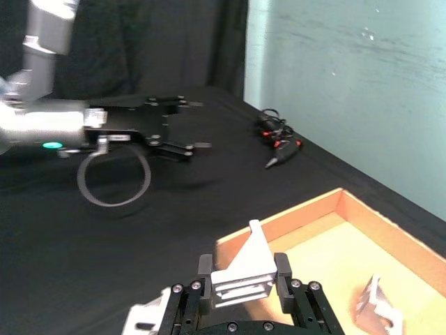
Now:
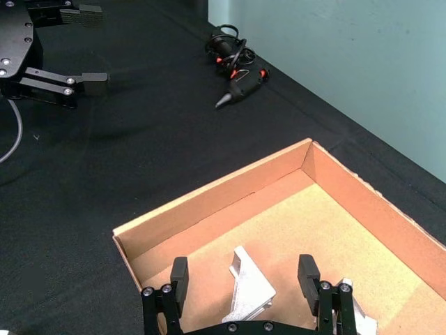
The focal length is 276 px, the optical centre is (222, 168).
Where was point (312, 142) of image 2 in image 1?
[342, 190]
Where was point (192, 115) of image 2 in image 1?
[249, 173]
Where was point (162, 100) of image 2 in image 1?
[225, 162]
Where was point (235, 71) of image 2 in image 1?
[277, 142]
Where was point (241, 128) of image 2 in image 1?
[286, 182]
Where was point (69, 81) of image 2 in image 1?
[188, 147]
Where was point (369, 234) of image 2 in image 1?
[392, 257]
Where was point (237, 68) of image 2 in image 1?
[279, 140]
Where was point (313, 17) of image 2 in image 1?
[332, 100]
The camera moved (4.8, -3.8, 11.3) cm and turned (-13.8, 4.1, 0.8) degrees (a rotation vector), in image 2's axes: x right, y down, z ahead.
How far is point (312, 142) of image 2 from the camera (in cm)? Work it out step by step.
Match in image 1: (342, 190)
Lens distortion: small
Without the rotation = (342, 190) rotated by (13.8, -4.1, -0.8) degrees = (320, 122)
Shift in y = 122 - 142 = -20 px
Pixels from centre = 122 - 168 = -46 px
Depth = (focal length * move down - pixels from centre * move ahead) / shift = (276 * (-3.8) - (-46) * 11.3) / (-20) = (-1048.8 - (-519.8)) / (-20) = -529 / (-20) = 26.4 cm
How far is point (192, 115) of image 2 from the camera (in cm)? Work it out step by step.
Match in image 1: (249, 173)
Lens distortion: small
Without the rotation = (249, 173) rotated by (13.8, -4.1, -0.8) degrees = (229, 105)
Shift in x = 229 - 192 = 37 px
Pixels from centre = 229 - 222 = 7 px
Depth = (focal length * move right - pixels from centre * move ahead) / shift = (276 * 4.8 - 7 * 11.3) / 37 = (1324.8 - 79.1) / 37 = 1245.7 / 37 = 33.7 cm
